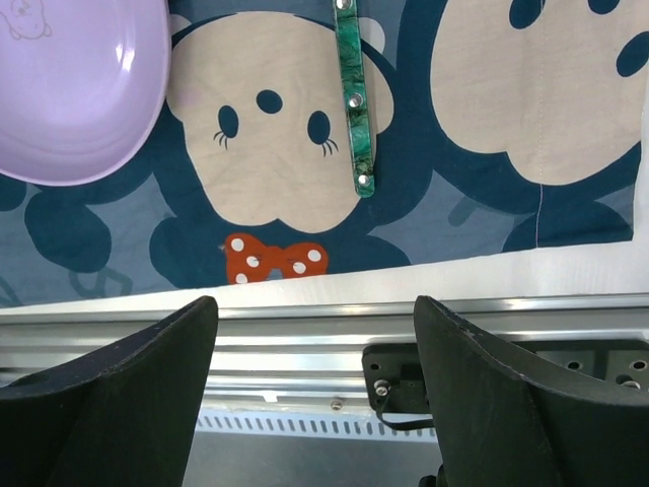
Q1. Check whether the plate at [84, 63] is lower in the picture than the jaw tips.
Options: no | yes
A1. no

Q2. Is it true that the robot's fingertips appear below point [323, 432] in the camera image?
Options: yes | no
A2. no

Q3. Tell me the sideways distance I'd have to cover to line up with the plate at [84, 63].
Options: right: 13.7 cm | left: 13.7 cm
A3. left: 13.7 cm

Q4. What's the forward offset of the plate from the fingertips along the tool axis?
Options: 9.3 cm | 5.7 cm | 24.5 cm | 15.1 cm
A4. 15.1 cm

